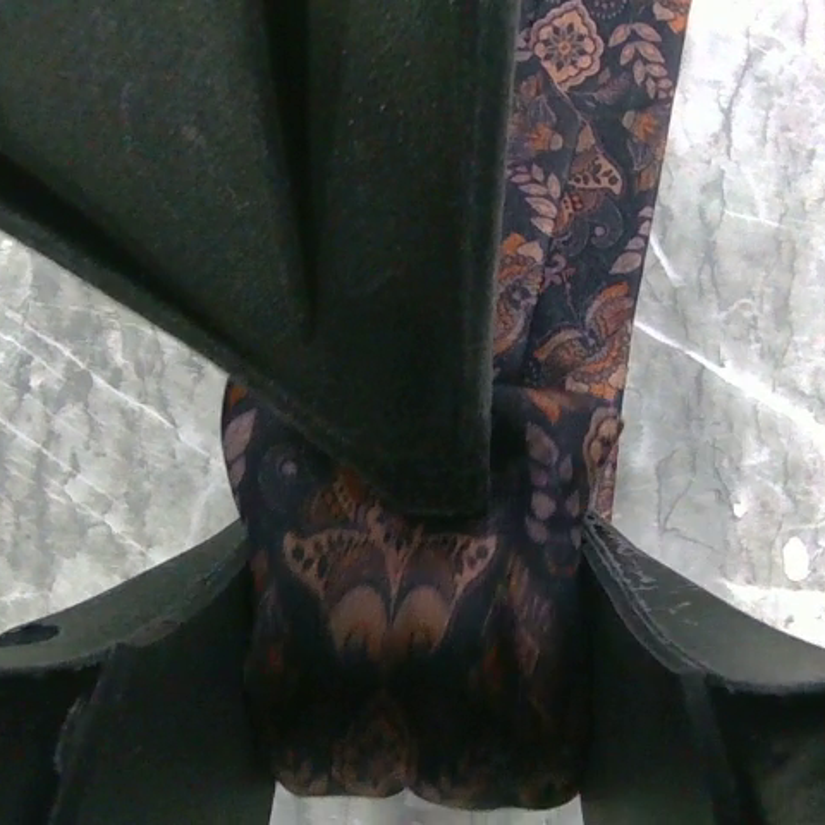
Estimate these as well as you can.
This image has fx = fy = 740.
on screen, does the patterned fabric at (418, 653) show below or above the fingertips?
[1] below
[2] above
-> [1]
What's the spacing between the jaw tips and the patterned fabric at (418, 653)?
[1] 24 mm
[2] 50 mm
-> [2]
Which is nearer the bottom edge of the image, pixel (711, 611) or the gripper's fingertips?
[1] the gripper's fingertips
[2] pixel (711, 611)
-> [2]
